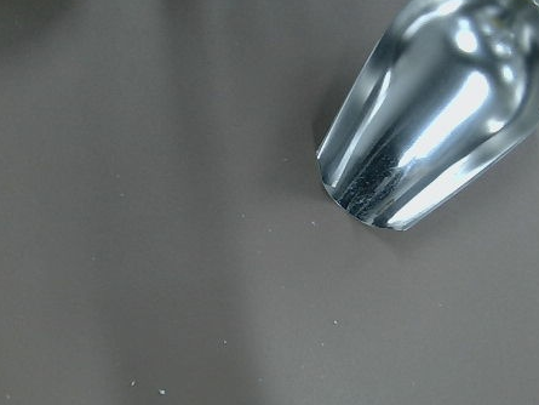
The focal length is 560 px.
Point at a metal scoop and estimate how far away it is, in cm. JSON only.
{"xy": [458, 80], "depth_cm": 32.3}
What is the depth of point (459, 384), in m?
0.352
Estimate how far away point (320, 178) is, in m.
0.352
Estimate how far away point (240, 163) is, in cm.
35.4
